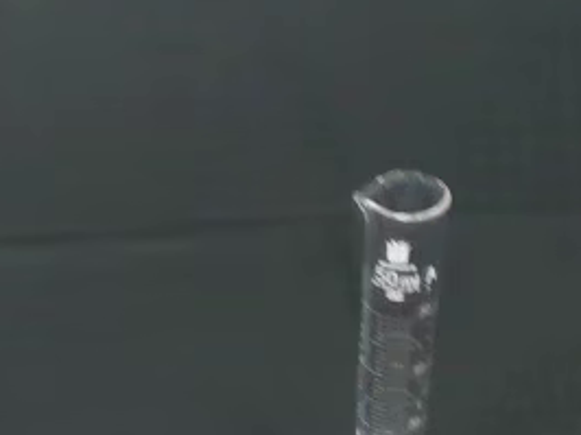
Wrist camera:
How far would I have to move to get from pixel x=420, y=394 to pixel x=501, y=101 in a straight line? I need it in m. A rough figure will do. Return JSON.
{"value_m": 0.41}

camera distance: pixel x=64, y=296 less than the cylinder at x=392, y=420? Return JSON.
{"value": false}

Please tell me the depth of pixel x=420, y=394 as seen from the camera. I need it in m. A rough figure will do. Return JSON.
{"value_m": 0.49}

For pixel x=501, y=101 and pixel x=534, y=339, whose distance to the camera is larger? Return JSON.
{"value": "pixel x=501, y=101"}

